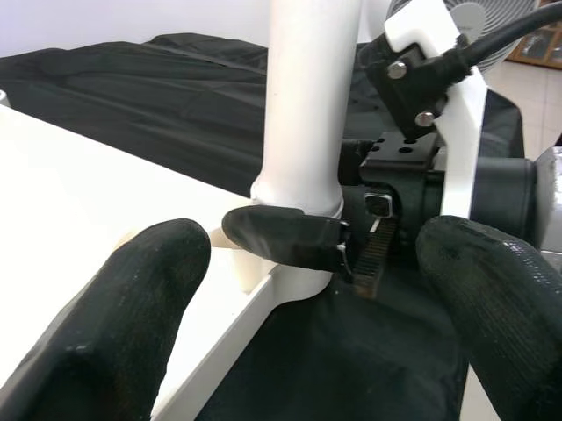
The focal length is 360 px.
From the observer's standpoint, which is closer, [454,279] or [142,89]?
[454,279]

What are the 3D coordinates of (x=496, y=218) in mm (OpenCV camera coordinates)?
(81, 3, 135)

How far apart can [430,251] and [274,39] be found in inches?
3.75

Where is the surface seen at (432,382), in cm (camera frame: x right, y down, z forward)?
(6.9, 8.0, 16.5)

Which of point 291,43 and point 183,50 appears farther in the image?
point 183,50

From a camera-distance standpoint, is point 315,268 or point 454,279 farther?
point 315,268

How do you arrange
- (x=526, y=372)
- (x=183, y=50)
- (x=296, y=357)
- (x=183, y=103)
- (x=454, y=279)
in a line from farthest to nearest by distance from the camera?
(x=183, y=50), (x=183, y=103), (x=296, y=357), (x=454, y=279), (x=526, y=372)

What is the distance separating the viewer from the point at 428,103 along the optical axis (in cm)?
11.3

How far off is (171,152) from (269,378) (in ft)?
0.710

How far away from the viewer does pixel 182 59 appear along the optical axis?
52.3 cm

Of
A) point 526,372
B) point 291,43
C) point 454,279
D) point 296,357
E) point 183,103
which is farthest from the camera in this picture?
point 183,103

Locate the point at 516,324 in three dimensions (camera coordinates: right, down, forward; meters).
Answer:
(0.041, 0.020, 0.062)

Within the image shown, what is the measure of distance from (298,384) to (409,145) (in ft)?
0.384

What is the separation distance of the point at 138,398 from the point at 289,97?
11.0 cm

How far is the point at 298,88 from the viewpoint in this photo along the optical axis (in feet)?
0.438

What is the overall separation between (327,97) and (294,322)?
11.8 centimetres

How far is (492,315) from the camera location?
0.224 feet

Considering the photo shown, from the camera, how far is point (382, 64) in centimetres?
11.3

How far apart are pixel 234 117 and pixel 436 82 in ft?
0.928

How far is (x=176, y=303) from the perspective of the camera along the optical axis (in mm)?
75

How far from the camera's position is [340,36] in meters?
0.126

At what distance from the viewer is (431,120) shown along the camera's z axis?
0.377 ft

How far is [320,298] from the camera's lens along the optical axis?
0.668ft
